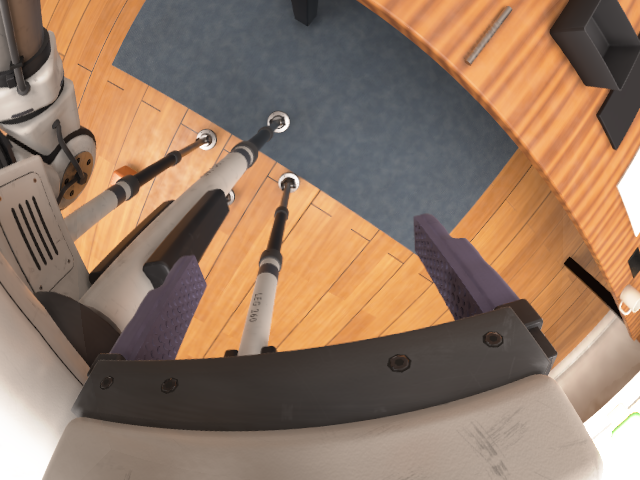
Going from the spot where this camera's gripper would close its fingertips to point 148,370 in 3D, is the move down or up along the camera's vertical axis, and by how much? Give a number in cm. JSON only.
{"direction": "down", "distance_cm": 2.6}

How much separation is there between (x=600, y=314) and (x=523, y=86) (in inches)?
110.16

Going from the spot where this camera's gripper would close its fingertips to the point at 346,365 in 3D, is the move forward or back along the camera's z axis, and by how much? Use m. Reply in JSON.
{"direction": "back", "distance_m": 0.094}

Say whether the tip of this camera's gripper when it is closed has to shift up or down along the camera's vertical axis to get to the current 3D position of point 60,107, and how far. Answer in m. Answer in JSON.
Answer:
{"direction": "up", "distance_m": 0.133}

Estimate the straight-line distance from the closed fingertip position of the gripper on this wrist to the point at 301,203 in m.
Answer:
1.307

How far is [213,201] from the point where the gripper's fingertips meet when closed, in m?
0.206

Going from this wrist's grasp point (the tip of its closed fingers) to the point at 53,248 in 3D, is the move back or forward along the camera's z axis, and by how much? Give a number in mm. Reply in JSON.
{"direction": "forward", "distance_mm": 30}

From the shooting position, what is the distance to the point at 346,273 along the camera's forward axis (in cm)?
162.9

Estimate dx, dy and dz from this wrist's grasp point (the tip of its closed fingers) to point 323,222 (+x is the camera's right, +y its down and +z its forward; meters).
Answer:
(0.025, -0.091, 1.340)

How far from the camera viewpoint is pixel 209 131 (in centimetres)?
125.1

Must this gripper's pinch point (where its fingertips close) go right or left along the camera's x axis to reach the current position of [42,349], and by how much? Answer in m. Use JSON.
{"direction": "left", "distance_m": 0.086}

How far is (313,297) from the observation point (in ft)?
5.558

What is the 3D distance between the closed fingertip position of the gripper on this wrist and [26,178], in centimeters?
22.1

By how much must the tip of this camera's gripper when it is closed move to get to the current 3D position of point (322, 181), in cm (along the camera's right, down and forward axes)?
(1.9, -27.2, 123.5)

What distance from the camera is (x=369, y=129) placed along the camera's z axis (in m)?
1.285

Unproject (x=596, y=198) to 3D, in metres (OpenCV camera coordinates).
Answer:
(0.802, -0.120, 0.640)

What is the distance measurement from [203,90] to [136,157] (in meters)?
0.480

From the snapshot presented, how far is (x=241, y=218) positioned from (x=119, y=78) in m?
0.943

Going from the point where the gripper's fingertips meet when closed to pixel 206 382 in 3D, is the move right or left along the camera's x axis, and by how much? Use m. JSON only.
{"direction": "left", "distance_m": 0.017}

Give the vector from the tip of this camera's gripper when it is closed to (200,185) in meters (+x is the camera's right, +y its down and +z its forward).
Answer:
(-0.145, -0.076, 0.219)
